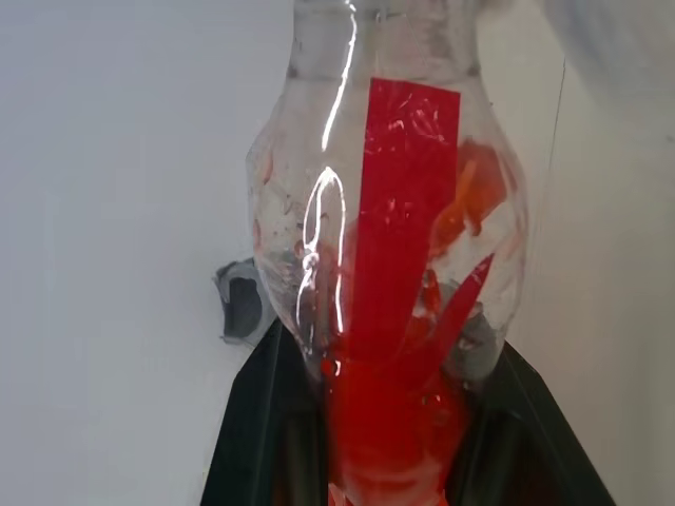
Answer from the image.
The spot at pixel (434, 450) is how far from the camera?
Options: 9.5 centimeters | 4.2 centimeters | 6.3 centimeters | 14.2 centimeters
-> 6.3 centimeters
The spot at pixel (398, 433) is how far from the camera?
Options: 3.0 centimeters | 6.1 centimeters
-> 6.1 centimeters
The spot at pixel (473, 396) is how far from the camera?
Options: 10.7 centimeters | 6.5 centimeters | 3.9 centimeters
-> 6.5 centimeters
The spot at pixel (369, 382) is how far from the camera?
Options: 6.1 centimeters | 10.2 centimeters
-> 6.1 centimeters
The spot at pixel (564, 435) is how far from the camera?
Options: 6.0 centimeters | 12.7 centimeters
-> 6.0 centimeters
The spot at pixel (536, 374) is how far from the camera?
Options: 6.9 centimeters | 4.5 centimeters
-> 6.9 centimeters
